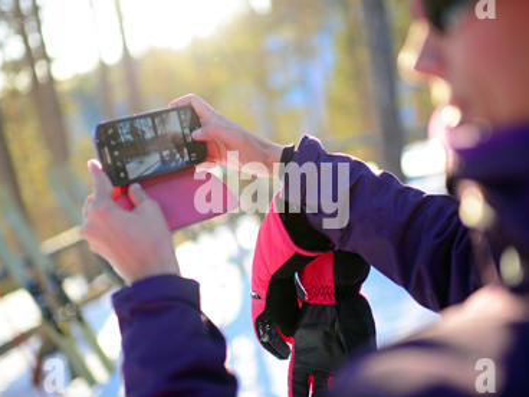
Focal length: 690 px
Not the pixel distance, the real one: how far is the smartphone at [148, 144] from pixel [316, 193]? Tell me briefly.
About 0.222 m apart.
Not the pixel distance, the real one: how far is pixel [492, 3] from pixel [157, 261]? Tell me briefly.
About 0.359 m apart.
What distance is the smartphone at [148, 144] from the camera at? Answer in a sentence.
It's 0.838 m away.
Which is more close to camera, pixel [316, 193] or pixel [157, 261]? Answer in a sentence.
Pixel [157, 261] is closer to the camera.
